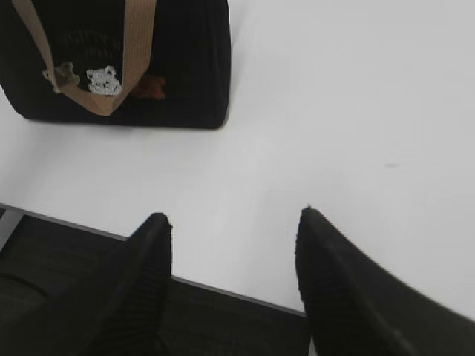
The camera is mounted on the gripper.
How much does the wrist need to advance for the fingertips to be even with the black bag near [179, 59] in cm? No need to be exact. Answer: The axial distance from the jaws to the black bag near [179, 59] is 27 centimeters.
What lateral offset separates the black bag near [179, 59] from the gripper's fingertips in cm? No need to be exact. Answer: In the left-right direction, the black bag near [179, 59] is displaced from the claw by 5 centimeters left.
